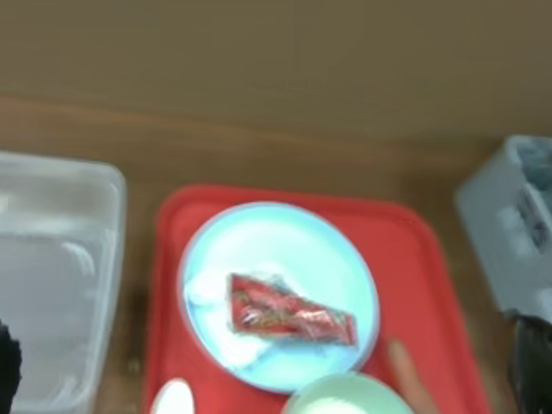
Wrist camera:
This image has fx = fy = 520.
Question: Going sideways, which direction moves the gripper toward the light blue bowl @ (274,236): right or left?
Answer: right

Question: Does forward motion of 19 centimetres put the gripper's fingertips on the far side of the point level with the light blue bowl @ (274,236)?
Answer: no

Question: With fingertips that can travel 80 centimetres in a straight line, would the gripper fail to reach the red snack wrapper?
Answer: no

